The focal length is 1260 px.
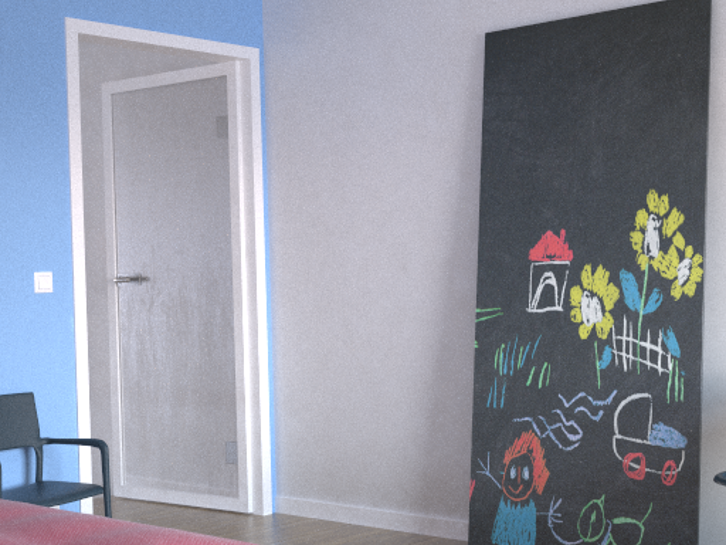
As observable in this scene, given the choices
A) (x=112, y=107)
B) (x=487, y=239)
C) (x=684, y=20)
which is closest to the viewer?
(x=684, y=20)

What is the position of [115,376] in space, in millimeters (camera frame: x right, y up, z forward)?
(-1234, -521, 6297)

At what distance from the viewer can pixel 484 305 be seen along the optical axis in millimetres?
4796

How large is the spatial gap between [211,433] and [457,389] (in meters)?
1.40

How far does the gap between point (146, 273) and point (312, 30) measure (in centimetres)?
147

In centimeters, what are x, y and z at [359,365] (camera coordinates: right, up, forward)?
(-1, -40, 543)

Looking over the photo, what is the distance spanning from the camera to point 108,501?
4.59 m

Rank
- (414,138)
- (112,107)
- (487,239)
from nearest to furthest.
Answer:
(487,239) < (414,138) < (112,107)

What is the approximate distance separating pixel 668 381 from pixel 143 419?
2895 millimetres

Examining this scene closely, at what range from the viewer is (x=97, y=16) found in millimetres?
5121

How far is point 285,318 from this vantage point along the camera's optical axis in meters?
5.73

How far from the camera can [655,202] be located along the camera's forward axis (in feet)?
14.2

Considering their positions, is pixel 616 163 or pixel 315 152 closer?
pixel 616 163

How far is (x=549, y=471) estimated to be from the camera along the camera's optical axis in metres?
4.53

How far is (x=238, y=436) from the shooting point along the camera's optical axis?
5.77 metres

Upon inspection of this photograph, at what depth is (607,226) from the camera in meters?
4.46

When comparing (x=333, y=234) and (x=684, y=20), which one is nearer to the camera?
(x=684, y=20)

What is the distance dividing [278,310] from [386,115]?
1.07 m

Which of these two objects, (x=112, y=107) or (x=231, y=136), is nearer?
(x=231, y=136)

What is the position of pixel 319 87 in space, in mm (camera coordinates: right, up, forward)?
(-189, 814, 5558)

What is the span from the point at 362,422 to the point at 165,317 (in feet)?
4.06

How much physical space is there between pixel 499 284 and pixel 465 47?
980 mm

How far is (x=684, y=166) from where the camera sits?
427cm
